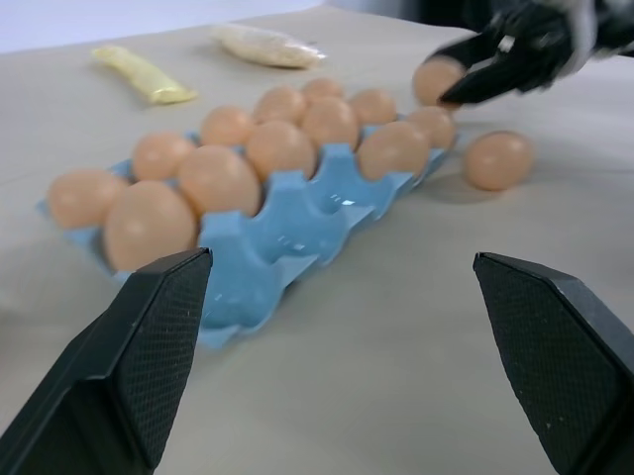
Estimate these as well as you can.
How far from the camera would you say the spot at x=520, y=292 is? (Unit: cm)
Estimated at 8.1 cm.
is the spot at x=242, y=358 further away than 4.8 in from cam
yes
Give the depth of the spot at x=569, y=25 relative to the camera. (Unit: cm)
It's 24.5 cm away.
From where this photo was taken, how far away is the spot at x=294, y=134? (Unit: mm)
213 mm from the camera.
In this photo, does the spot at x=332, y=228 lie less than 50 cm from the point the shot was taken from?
yes
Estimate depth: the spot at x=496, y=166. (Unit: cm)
It's 24.8 cm away.
